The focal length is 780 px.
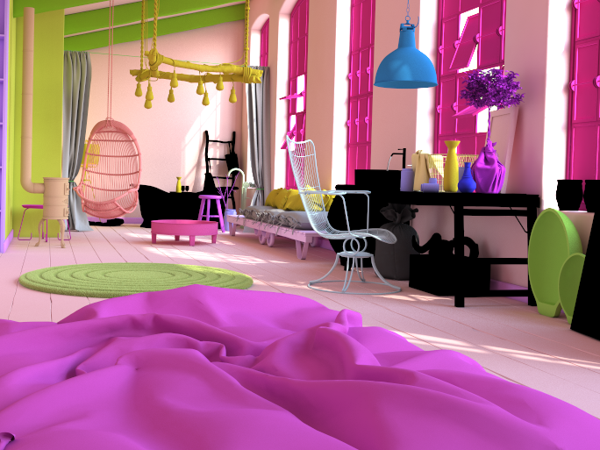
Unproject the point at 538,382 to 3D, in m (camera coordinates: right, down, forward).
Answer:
(1.06, 0.70, 3.59)

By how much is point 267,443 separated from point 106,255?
23.7 ft

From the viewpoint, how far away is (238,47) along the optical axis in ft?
47.2

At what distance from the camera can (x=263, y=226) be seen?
10.0 meters

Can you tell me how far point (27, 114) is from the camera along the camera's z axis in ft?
29.2

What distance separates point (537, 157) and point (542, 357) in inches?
86.8

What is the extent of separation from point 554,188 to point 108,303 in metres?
4.25

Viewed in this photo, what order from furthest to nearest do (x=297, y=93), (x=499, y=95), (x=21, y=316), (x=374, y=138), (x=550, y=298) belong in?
1. (x=297, y=93)
2. (x=374, y=138)
3. (x=499, y=95)
4. (x=550, y=298)
5. (x=21, y=316)

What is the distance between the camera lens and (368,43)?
942cm

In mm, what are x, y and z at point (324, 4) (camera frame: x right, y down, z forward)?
(319, -2926, 10290)

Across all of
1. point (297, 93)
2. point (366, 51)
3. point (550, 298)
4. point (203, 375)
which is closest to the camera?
point (203, 375)

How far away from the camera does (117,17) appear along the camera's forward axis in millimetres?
11544

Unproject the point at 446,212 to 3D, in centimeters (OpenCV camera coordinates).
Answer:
(133, -11, 717)

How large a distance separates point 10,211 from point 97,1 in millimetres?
2913

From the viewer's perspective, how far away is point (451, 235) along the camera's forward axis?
23.3ft

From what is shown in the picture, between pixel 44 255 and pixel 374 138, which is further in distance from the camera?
pixel 374 138

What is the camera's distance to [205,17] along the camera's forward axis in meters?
14.0

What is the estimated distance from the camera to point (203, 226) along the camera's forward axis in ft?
32.3

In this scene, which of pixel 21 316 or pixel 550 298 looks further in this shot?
pixel 550 298

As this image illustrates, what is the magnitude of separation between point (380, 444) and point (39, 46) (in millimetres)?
9864

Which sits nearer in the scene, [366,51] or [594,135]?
[594,135]

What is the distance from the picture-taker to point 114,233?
1144 cm

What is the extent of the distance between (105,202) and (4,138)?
1.90 m
